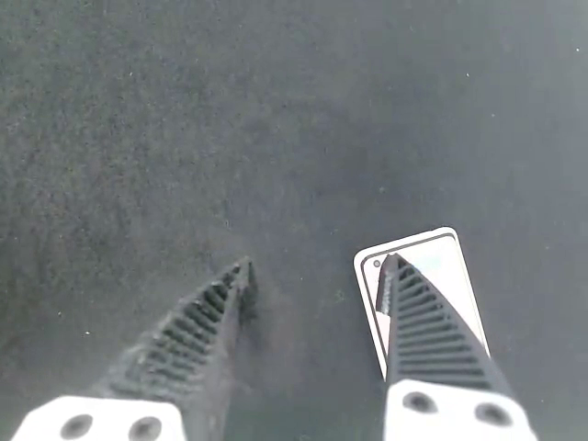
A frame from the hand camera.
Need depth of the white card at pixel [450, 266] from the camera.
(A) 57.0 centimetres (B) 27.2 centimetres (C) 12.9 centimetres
(B)
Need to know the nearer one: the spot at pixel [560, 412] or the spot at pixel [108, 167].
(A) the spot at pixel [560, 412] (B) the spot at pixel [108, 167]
(B)
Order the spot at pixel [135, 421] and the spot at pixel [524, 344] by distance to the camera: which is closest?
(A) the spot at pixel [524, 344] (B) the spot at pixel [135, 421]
(B)
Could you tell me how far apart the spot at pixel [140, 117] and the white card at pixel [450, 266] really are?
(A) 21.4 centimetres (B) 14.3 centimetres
(A)
